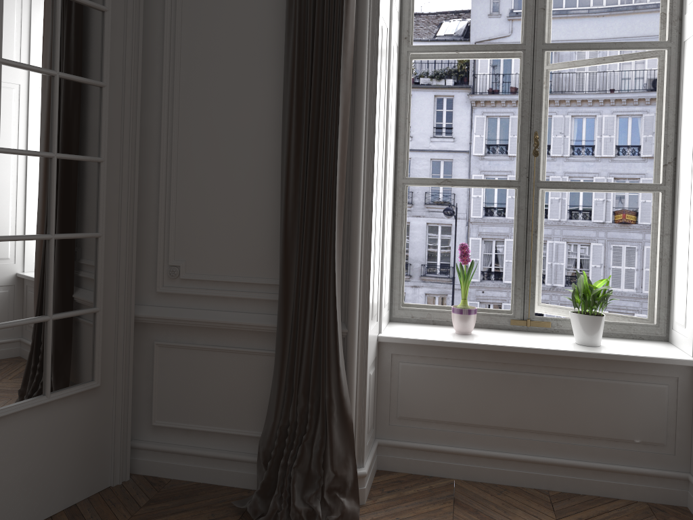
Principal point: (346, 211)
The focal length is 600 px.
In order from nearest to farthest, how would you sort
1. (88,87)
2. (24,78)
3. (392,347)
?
1. (24,78)
2. (88,87)
3. (392,347)

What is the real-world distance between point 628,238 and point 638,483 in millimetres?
3356

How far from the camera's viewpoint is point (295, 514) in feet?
8.10

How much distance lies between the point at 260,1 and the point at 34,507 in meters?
2.38

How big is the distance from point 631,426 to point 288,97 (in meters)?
2.22

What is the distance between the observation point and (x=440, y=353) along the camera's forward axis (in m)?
3.00

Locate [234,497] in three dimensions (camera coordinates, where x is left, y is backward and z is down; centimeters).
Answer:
(51, -271, 130)

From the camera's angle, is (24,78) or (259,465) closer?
(24,78)

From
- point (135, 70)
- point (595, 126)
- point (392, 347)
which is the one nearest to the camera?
point (135, 70)

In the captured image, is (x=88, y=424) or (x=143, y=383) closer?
(x=88, y=424)

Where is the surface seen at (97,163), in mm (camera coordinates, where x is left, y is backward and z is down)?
(1102, -2649, -212)

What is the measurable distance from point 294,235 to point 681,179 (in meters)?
1.96

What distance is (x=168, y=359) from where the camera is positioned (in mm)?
2894

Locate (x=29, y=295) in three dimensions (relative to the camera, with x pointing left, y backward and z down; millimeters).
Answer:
(1261, -2379, 334)

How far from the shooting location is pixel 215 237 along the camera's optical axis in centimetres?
286

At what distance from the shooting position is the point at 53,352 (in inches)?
97.8

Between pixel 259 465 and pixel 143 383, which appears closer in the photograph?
pixel 259 465

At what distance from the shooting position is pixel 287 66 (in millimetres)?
2691

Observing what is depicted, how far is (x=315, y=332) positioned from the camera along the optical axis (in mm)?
2638

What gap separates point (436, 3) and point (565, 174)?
216 cm

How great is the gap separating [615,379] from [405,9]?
2.20 metres

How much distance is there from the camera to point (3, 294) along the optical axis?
228 cm

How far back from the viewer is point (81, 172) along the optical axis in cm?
258
